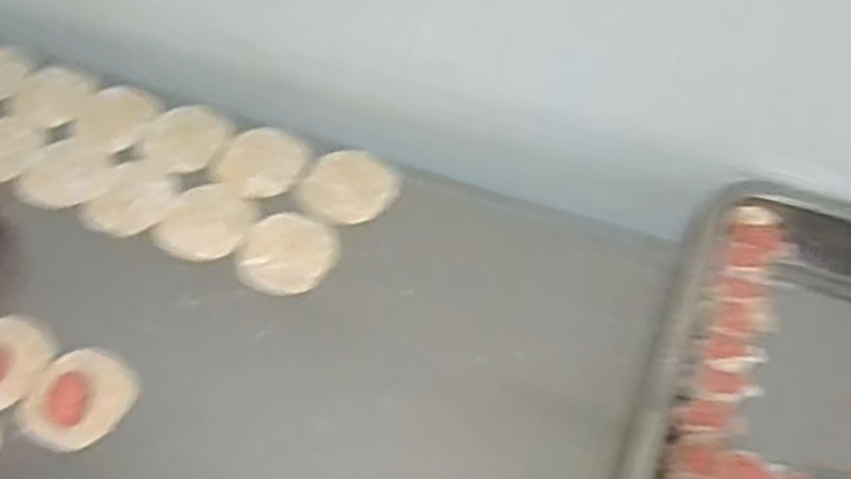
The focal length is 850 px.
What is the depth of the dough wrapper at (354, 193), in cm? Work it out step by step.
Endpoints: (295, 190), (400, 190)
Real size ~ 9.3 cm
Size in the image = 400 - 295 = 105 px
Depth = focal length * real size / size in the image = 850 * 9.3 / 105 = 75.3 cm
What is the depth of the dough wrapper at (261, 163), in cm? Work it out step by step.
Endpoints: (228, 144), (296, 182)
Real size ~ 7.0 cm
Size in the image = sqrt((296 - 228)**2 + (182 - 144)**2) = 78 px
Depth = focal length * real size / size in the image = 850 * 7.0 / 78 = 76.3 cm
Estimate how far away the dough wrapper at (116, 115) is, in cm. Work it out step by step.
Endpoints: (134, 89), (98, 148)
Real size ~ 6.7 cm
Size in the image = sqrt((134 - 98)**2 + (148 - 89)**2) = 69 px
Depth = focal length * real size / size in the image = 850 * 6.7 / 69 = 82.5 cm
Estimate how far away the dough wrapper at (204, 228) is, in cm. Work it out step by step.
Endpoints: (228, 187), (182, 260)
Real size ~ 7.4 cm
Size in the image = sqrt((228 - 182)**2 + (260 - 187)**2) = 86 px
Depth = focal length * real size / size in the image = 850 * 7.4 / 86 = 73.1 cm
